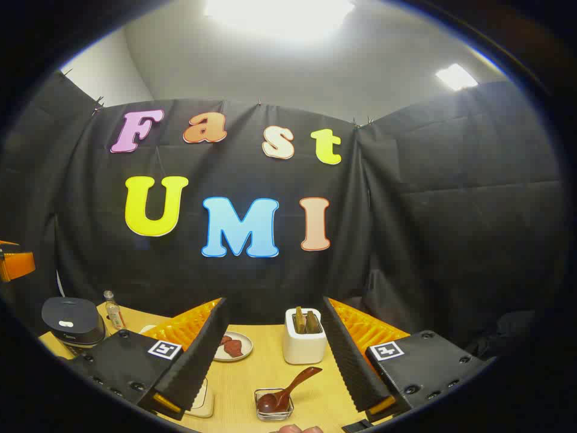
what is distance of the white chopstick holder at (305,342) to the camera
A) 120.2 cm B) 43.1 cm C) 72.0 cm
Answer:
B
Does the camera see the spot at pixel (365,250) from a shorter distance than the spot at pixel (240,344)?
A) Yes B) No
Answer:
B
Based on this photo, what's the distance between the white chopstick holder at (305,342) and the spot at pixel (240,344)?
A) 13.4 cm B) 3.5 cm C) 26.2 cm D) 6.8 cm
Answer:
C
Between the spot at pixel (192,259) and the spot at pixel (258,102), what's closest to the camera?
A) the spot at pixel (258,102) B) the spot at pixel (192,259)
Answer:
B
